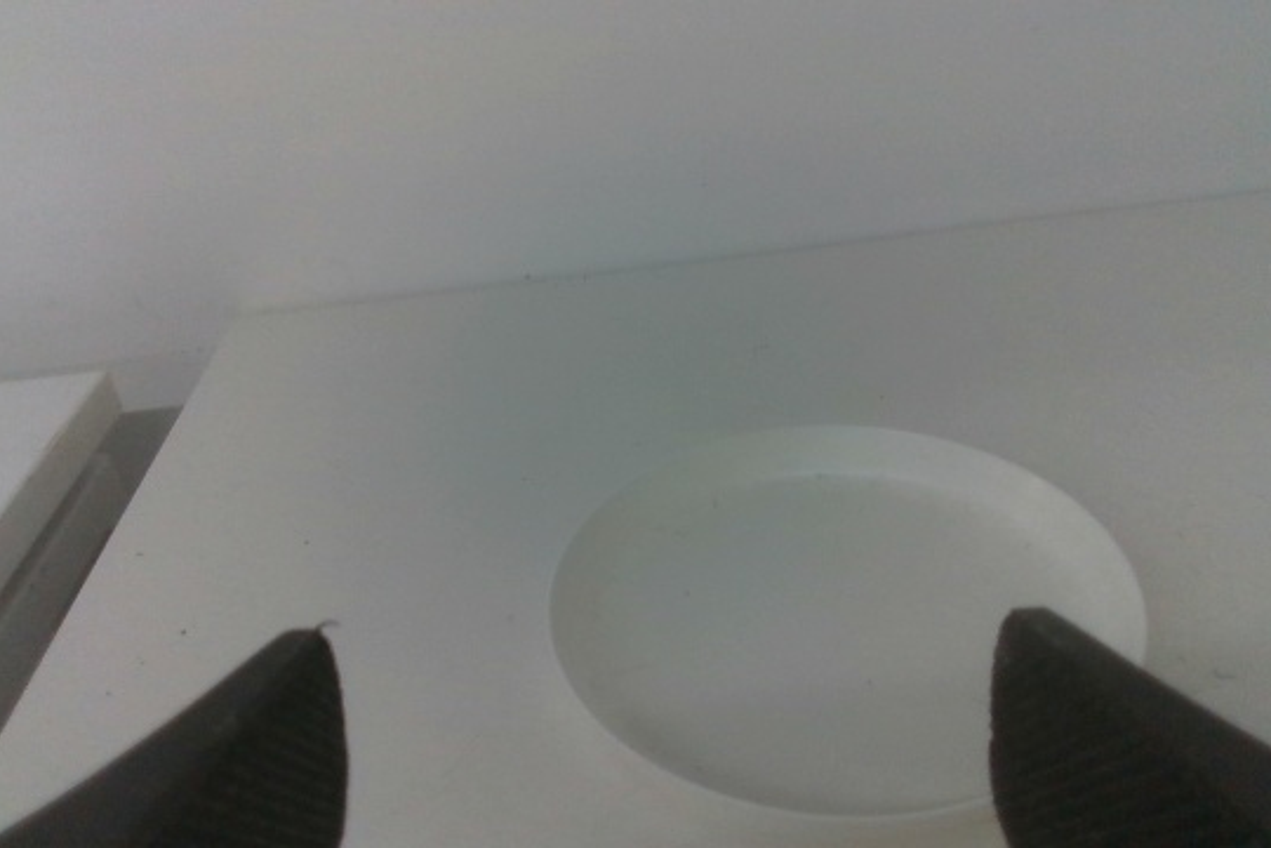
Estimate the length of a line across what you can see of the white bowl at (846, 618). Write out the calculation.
True span ≈ 17.8 cm
Edge pixels: (551, 620), (1145, 620)
Span in the image = 1145 − 551 = 594 px
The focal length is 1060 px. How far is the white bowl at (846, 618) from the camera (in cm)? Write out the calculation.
Depth = focal length × true span / span in the image = 1060 × 17.8 / 594 = 31.8 cm
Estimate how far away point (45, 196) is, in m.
0.573
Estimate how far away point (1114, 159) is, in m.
0.607
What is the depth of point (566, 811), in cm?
29.5
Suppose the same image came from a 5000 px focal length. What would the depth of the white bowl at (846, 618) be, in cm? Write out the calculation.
Depth = focal length × true span / span in the image = 5000 × 17.8 / 594 = 149.8 cm
